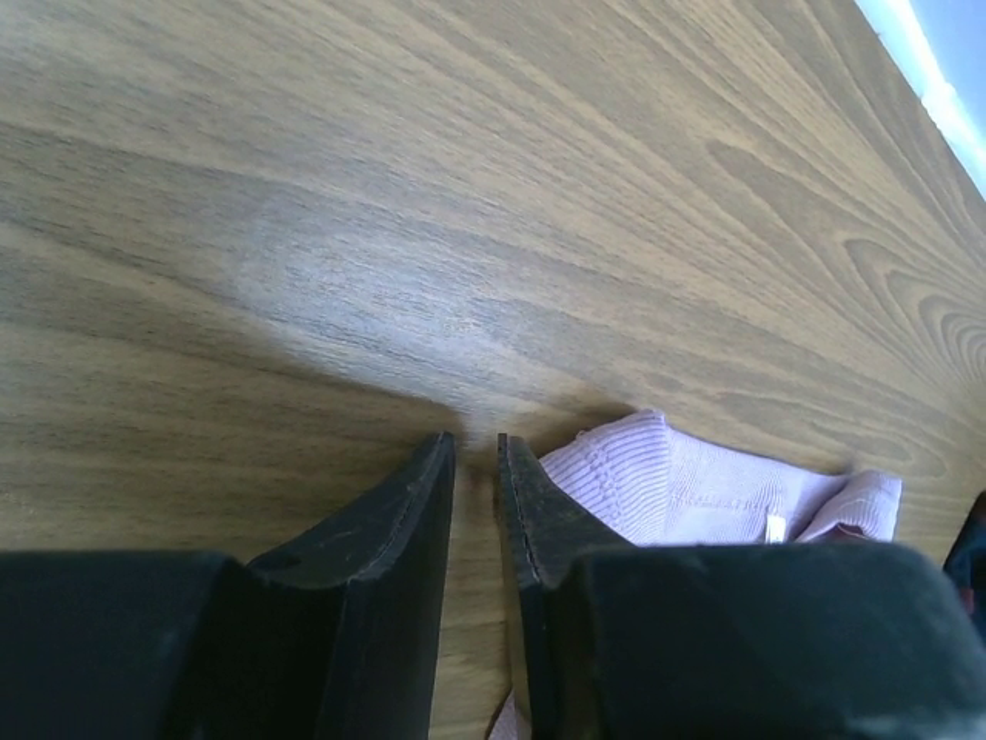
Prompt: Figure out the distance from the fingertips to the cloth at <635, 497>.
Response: 2.0 inches

